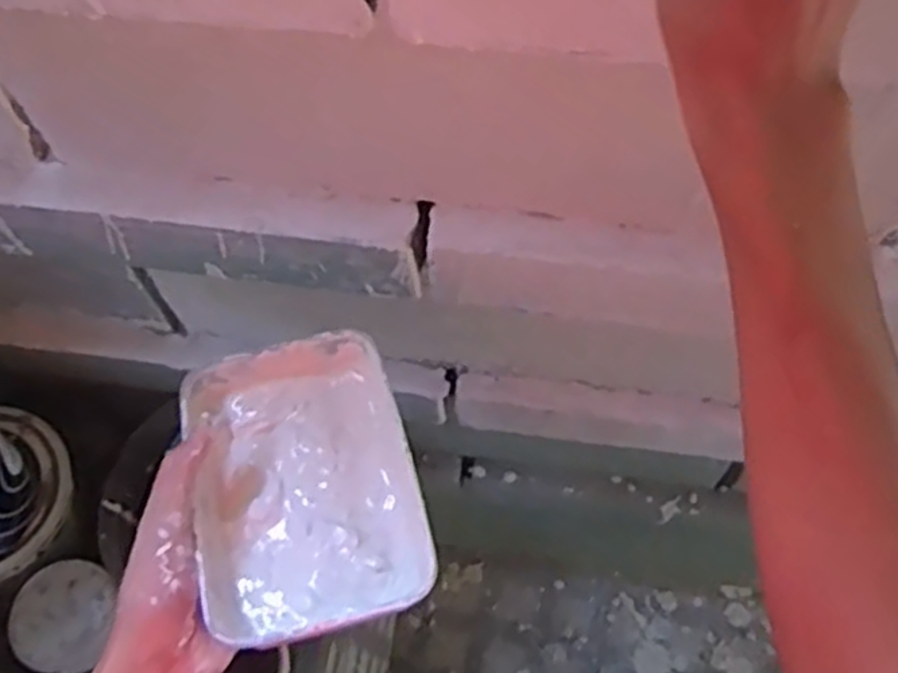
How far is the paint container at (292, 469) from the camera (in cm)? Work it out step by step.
Edge pixels: (253, 352), (324, 634)
True size ~ 15.8 cm
Size in pixels = sqrt((324 - 253)**2 + (634 - 352)**2) = 291 px
Focal length ~ 860 px
Depth = focal length * true size / size in pixels = 860 * 15.8 / 291 = 46.7 cm
